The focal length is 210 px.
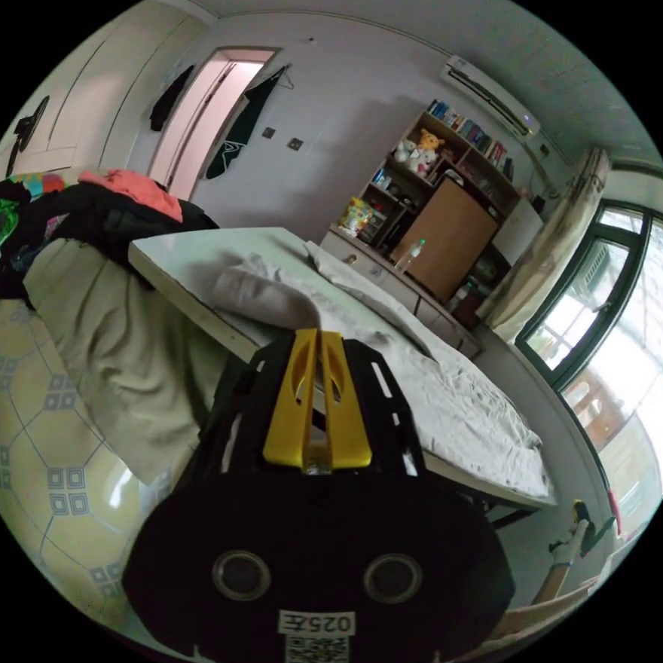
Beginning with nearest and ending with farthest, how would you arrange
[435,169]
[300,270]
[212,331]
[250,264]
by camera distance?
[212,331] → [250,264] → [300,270] → [435,169]

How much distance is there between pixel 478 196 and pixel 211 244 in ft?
5.73

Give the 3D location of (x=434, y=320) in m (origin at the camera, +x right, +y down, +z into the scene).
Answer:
(0.663, -0.069, 1.275)

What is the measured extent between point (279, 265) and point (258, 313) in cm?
16.9

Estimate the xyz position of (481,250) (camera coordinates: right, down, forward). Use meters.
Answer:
(1.068, -0.569, 1.216)

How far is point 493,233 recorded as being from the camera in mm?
1158

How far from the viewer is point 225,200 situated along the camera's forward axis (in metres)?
1.58

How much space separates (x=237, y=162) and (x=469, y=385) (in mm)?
2229

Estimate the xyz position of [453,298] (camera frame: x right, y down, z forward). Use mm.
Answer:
(841, -224, 1316)

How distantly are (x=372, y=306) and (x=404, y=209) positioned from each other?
3.980 feet

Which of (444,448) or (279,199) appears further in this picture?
(279,199)

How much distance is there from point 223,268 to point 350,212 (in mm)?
1278

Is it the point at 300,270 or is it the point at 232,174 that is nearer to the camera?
the point at 300,270

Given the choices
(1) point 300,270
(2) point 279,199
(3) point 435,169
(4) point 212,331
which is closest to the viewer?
(4) point 212,331

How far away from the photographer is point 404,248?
1.28 meters

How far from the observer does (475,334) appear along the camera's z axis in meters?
1.41

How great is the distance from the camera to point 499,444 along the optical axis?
1.057 ft

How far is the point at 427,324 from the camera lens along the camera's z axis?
50.90 inches

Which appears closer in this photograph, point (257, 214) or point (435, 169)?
point (435, 169)

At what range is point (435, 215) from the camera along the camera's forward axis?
1.18 metres

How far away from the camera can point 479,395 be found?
0.43 metres

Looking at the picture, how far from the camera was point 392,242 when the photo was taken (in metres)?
1.37

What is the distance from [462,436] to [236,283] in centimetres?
36.9
